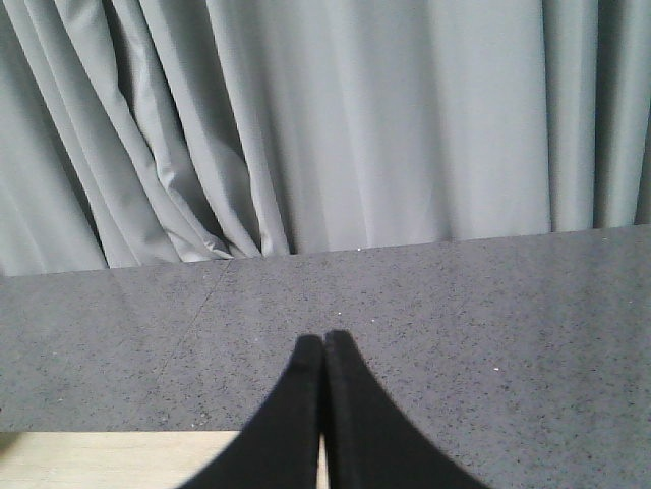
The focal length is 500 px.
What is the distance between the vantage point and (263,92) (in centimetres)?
63.0

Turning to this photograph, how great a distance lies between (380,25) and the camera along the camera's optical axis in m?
0.561

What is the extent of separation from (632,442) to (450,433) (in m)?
0.126

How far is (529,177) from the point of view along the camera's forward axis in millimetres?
609

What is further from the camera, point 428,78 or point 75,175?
point 75,175

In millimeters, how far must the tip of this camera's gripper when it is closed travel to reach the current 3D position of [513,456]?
305

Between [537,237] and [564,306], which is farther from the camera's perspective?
[537,237]

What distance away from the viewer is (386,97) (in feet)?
1.947

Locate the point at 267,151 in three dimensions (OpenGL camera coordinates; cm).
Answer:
(-8.1, 10.8, -65.2)

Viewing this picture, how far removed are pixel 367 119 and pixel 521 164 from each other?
0.193m

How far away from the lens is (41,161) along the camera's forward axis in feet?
2.278

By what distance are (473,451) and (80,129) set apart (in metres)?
0.583

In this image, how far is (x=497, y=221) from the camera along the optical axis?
646 mm

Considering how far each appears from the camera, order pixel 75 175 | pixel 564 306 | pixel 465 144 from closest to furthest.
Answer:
pixel 564 306, pixel 465 144, pixel 75 175

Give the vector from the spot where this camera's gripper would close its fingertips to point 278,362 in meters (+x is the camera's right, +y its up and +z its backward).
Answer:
(-0.052, -0.096, -0.381)

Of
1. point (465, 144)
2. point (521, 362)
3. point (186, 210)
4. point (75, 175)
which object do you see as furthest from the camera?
point (75, 175)

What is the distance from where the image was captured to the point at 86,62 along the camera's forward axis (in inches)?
23.58

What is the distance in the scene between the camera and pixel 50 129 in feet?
2.283

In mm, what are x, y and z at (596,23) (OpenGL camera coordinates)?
(285, 223, -535)

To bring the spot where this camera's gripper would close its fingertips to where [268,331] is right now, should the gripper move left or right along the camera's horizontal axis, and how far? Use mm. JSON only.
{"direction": "left", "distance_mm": 68}

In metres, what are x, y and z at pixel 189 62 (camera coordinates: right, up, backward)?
(-0.165, 0.201, -0.591)

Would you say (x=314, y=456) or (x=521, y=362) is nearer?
(x=314, y=456)

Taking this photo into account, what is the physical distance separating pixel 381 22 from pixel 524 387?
15.85 inches

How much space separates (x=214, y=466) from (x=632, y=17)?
2.047 feet

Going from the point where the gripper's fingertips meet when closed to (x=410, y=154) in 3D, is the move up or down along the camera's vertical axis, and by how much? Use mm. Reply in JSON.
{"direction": "up", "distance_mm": 131}

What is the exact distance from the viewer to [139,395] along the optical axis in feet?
1.608

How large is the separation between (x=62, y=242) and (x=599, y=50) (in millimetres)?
761
